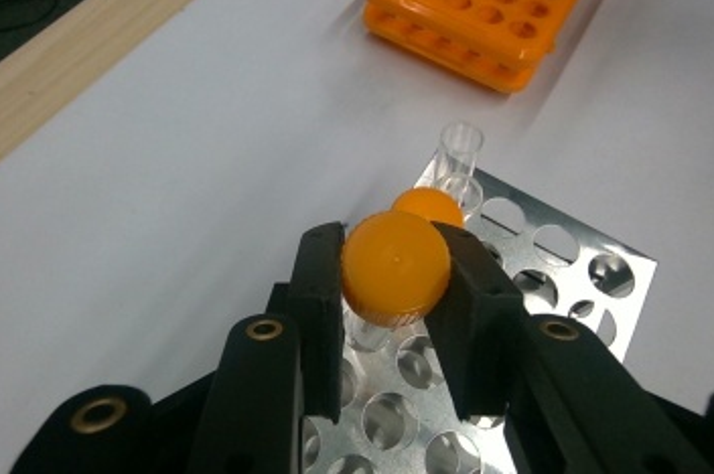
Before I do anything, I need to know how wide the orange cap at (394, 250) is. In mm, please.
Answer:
21
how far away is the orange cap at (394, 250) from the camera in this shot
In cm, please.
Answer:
8.7
